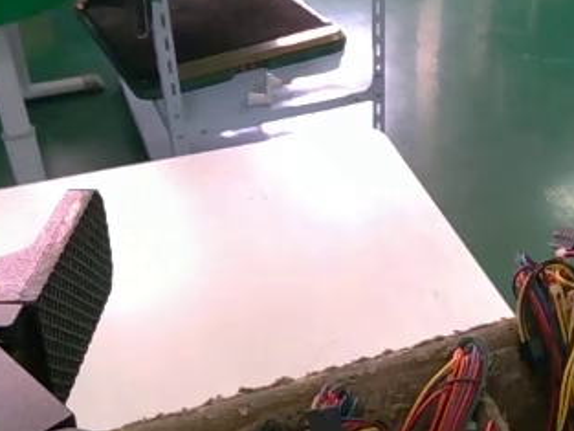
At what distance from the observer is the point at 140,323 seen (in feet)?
2.807

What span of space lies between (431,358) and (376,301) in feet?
1.324

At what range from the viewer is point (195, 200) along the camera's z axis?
3.363 feet

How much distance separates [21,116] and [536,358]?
4.176 ft

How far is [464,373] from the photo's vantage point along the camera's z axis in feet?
1.394

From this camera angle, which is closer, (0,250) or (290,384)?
(290,384)

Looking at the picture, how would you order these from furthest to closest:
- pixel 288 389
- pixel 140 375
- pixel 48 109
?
pixel 48 109
pixel 140 375
pixel 288 389

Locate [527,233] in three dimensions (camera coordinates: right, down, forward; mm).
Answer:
(577, 42, 1902)

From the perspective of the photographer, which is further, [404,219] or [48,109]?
[48,109]

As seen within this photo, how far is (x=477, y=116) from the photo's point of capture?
2.358 metres

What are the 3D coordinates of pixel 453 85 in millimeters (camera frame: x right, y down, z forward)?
(534, -417, 2518)

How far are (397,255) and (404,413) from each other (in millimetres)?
475

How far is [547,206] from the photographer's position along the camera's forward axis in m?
1.986

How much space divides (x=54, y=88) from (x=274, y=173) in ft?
5.486

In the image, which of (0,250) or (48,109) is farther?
(48,109)

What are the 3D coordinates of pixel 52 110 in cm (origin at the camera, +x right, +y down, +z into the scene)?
(-72.4, -32.6, 248.7)

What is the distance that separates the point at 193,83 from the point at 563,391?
1.441 m

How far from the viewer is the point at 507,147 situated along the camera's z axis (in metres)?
2.214

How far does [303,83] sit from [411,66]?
2.955 feet

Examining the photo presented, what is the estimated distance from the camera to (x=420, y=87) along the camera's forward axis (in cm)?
251.6

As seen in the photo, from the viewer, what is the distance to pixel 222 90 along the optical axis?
5.923ft

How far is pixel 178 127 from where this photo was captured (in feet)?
5.419

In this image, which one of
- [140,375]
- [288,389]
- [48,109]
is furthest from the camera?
[48,109]
